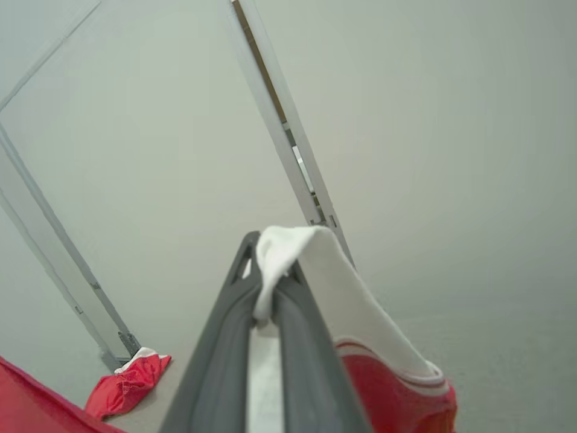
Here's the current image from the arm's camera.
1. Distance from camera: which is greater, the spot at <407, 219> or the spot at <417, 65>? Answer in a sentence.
I think the spot at <407, 219>.
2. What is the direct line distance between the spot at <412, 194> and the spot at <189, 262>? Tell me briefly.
Roughly 684 mm.
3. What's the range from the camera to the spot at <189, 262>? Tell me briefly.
Estimated at 952 mm.
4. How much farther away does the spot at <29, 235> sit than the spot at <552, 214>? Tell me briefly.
Approximately 408 mm.
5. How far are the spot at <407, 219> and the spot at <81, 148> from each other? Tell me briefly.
Roughly 973 mm in a straight line.
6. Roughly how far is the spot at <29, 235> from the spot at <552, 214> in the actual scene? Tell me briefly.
Estimated: 1640 mm.
